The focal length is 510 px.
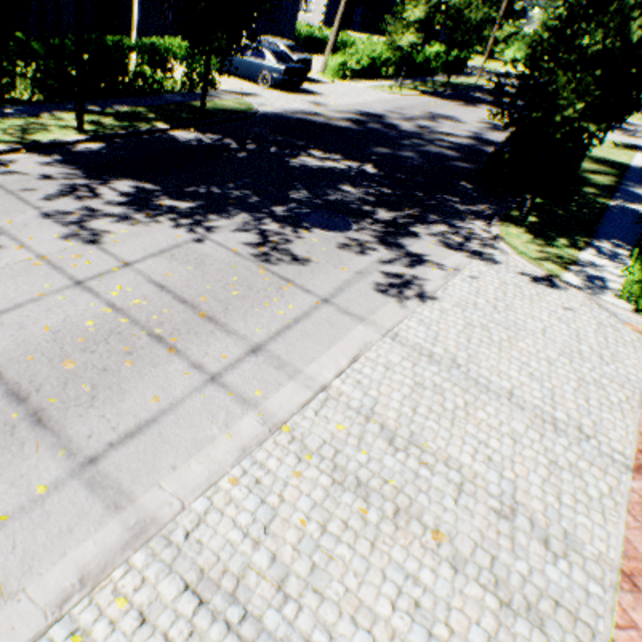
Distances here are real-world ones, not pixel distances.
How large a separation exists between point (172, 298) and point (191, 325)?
703mm

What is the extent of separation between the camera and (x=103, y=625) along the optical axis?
146 inches

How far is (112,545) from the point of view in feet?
13.7

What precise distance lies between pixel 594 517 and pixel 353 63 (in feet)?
93.4

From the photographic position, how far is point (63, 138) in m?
11.5

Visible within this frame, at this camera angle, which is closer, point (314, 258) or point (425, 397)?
point (425, 397)

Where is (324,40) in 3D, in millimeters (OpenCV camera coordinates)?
(121, -22427, 39718)

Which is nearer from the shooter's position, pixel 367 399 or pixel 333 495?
pixel 333 495

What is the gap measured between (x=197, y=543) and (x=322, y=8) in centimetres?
5442

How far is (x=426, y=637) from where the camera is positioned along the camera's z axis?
4.35 meters

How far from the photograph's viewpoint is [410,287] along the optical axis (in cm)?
928

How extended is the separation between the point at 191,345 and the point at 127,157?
7.34 meters

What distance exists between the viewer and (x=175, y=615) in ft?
12.8

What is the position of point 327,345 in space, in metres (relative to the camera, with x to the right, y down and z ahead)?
(0.04, 0.31, 7.26)

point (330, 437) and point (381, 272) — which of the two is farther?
point (381, 272)

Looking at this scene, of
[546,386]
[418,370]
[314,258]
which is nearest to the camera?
[418,370]

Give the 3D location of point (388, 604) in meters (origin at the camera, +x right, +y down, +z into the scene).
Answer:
(0.50, 2.28, 4.46)

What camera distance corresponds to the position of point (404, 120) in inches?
867

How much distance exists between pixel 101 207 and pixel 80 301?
3.27 metres

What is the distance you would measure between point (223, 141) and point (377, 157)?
490 cm

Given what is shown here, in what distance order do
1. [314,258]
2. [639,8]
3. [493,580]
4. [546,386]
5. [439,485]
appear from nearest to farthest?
[493,580] < [439,485] < [546,386] < [314,258] < [639,8]

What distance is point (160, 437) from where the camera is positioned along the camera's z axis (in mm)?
5197

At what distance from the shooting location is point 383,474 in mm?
5558
